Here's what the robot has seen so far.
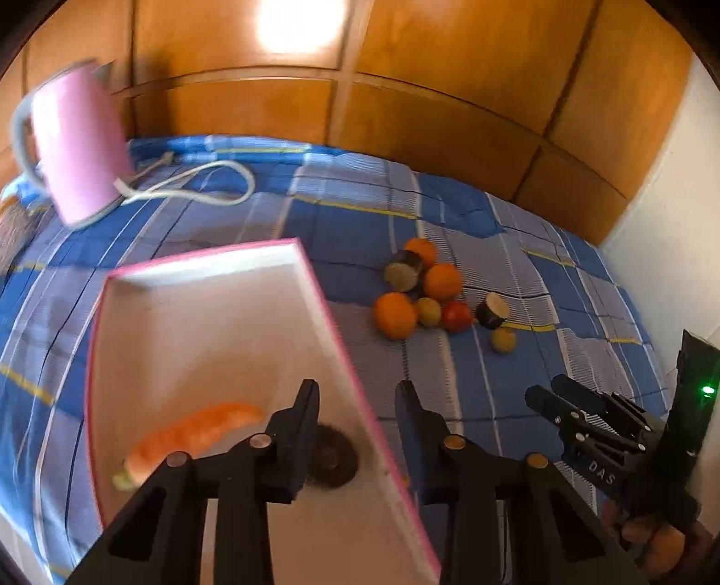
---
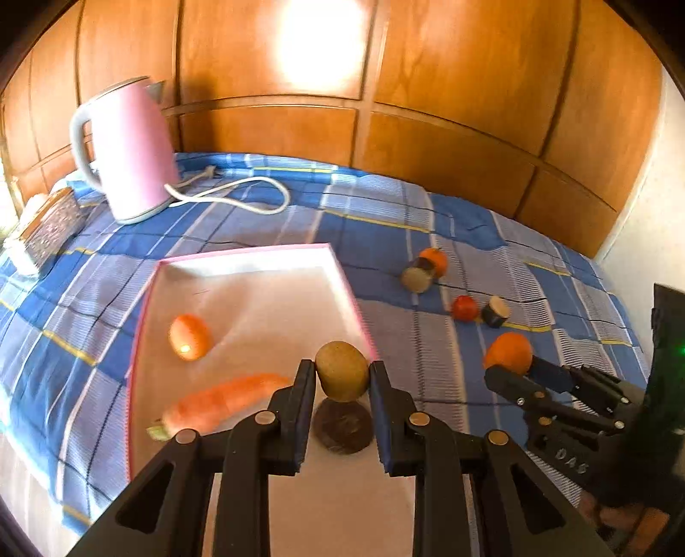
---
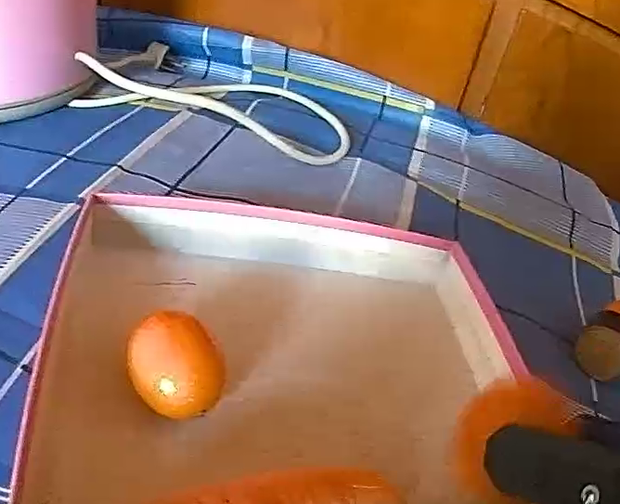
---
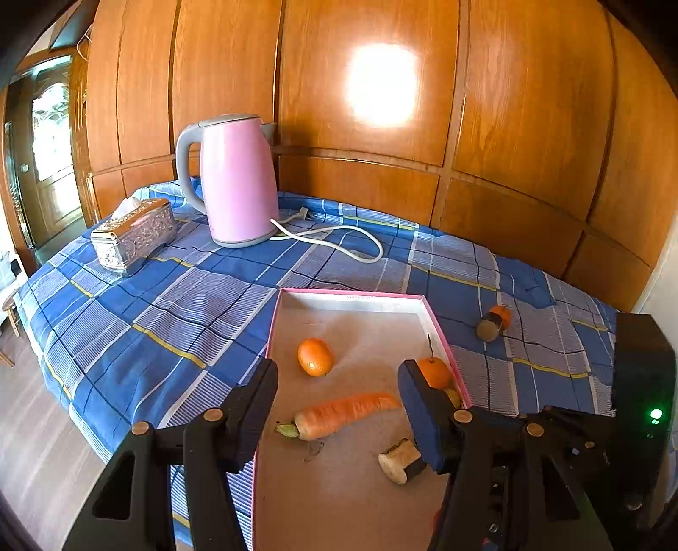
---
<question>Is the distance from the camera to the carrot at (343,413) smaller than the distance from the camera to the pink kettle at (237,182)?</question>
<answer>yes</answer>
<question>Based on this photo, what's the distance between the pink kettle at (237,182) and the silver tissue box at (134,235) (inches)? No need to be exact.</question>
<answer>9 inches</answer>
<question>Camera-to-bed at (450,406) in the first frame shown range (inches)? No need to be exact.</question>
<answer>8 inches</answer>
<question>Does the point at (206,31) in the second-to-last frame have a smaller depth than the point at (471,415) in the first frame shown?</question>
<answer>no</answer>
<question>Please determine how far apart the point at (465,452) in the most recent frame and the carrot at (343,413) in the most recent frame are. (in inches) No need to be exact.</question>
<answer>6 inches</answer>
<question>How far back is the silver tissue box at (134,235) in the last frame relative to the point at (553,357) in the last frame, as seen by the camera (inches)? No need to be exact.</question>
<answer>3 inches</answer>
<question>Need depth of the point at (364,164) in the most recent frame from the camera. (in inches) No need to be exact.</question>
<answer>20 inches</answer>
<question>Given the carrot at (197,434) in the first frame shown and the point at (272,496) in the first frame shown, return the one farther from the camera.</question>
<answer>the carrot at (197,434) in the first frame shown</answer>
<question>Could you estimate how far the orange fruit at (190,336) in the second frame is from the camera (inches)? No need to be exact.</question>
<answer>7 inches</answer>
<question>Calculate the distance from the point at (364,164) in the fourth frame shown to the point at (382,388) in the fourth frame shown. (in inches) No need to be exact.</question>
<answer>18 inches</answer>
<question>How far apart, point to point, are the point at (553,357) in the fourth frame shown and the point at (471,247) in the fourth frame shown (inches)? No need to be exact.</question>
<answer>11 inches</answer>
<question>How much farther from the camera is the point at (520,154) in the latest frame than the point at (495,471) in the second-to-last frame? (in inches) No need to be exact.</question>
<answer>9 inches</answer>
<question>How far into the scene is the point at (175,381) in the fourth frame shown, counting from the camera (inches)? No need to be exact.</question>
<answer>9 inches</answer>
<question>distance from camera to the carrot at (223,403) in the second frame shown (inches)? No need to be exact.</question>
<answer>6 inches</answer>
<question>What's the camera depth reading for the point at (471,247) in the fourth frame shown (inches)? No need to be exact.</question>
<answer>19 inches</answer>
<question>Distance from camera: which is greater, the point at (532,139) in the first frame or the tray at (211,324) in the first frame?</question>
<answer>the point at (532,139) in the first frame</answer>
